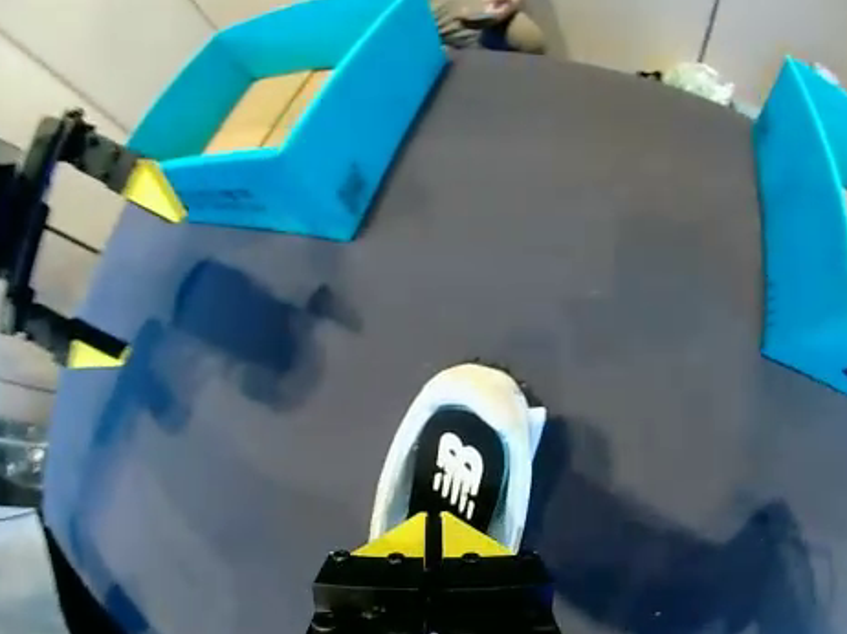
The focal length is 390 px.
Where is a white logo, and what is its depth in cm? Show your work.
Location: (459, 462)
Endpoints: (438, 472), (481, 478)
Span in the image = √((481 - 438)² + (478 - 472)²) = 43 px
Physical span ≈ 2.8 cm
Depth = focal length × physical span / span in the image = 390 × 2.8 / 43 = 25.4 cm
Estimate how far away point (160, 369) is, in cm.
40.1
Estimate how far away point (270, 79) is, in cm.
46.4
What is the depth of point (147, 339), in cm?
41.7
